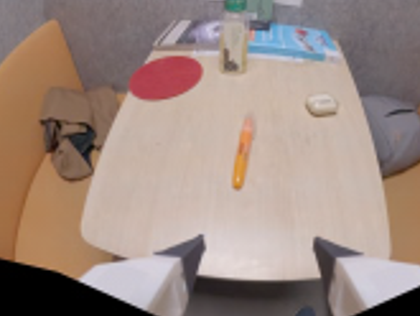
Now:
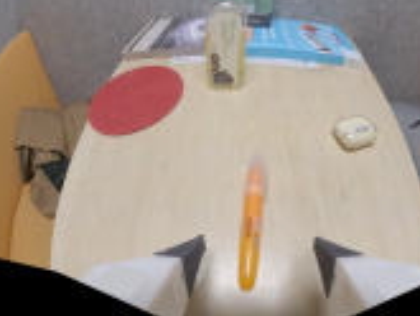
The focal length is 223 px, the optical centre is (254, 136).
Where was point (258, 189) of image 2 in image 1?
[249, 129]
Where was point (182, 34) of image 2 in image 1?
[200, 33]
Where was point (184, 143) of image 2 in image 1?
[203, 105]
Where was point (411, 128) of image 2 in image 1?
[387, 116]
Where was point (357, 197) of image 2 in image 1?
[317, 143]
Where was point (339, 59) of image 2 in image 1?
[321, 56]
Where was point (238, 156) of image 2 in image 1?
[238, 114]
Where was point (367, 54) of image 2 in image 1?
[352, 55]
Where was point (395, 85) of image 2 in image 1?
[380, 82]
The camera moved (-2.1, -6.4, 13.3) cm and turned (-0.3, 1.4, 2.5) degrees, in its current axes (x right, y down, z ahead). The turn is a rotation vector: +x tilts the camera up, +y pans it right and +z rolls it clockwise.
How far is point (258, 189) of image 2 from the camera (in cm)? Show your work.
In image 1: (249, 129)
Lens distortion: small
Corrected for the turn = (249, 129) rotated by (0.3, -1.4, -2.5) degrees = (243, 128)
Shift in y = 128 − 189 = -61 px
Pixels from centre = 128 − 136 = -8 px
Depth = (focal length × move down − pixels from centre × move ahead) ÷ shift = (223 × (-6.4) − (-8) × 13.3) ÷ (-61) = (-1427.2 − (-106.4)) ÷ (-61) = -1320.8 ÷ (-61) = 21.7 cm
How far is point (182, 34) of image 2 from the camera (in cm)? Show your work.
In image 1: (200, 33)
Lens distortion: too large to triangulate
Estimated depth ≈ 43.8 cm
